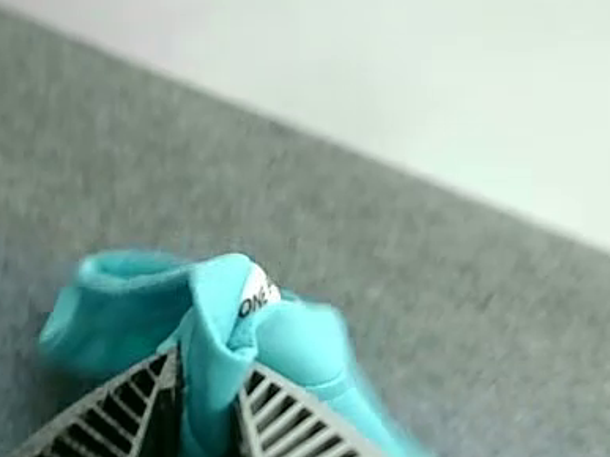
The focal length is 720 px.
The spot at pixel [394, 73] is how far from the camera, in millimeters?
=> Approximately 461 millimeters.
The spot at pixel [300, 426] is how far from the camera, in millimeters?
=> Approximately 105 millimeters.
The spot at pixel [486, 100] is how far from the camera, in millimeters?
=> Approximately 468 millimeters.
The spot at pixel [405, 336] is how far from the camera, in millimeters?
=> Approximately 431 millimeters.
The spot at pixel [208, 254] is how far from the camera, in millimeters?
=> Approximately 404 millimeters.
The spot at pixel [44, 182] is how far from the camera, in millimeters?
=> Approximately 386 millimeters.
